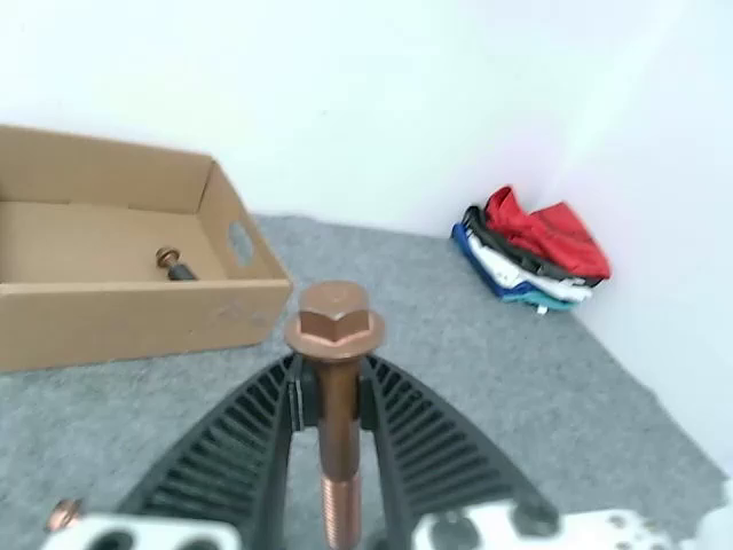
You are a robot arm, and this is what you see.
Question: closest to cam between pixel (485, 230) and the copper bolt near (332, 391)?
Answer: The copper bolt near (332, 391).

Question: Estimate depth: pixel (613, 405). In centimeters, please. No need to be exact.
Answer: Its depth is about 61 centimeters.

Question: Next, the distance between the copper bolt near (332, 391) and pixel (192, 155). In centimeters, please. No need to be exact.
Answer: approx 42 centimeters

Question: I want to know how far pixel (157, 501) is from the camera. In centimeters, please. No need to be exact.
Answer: Its depth is about 8 centimeters.

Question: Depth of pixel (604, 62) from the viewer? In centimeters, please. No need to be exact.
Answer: 72 centimeters.

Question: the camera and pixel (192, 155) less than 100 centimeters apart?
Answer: yes

